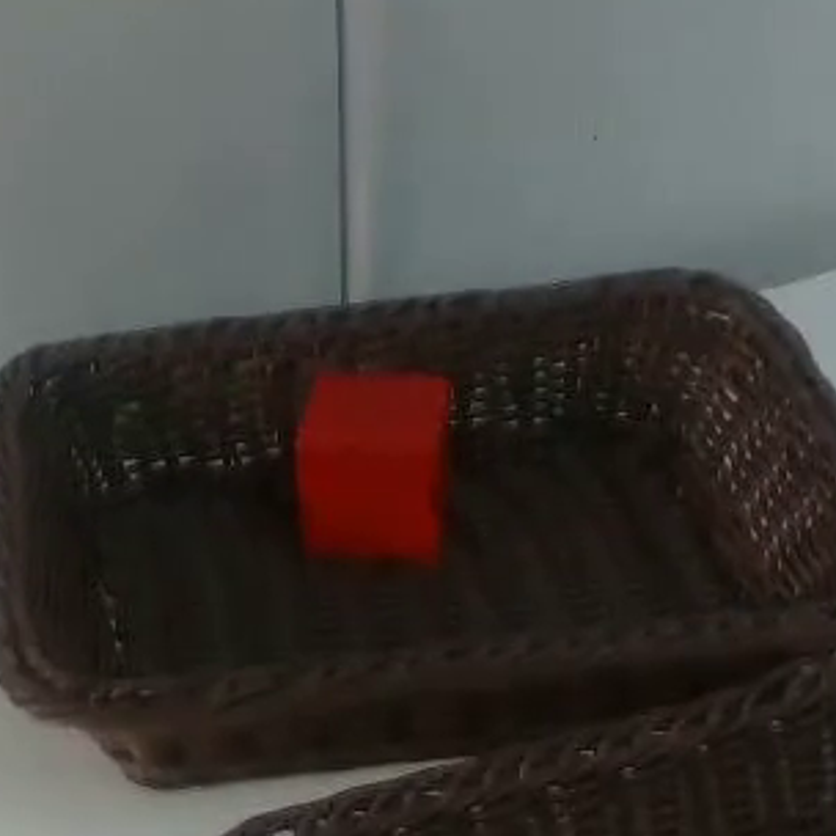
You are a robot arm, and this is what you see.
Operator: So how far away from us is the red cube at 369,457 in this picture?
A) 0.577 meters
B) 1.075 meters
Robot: A) 0.577 meters
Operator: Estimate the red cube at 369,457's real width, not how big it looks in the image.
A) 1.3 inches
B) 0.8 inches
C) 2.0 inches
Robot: C) 2.0 inches
